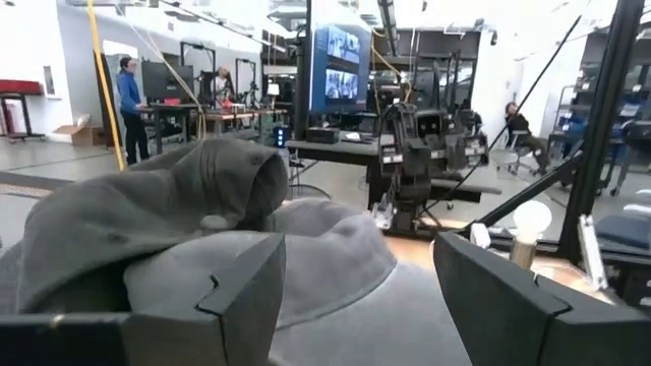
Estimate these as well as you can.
- Would a 3 cm advance of the TCP along its approach vector fall short of the cap seen at (304, 275)? (Y/N)
= Y.
- For alignment with the cap seen at (304, 275), is a left correction of the hand required? (Y/N)
= Y.
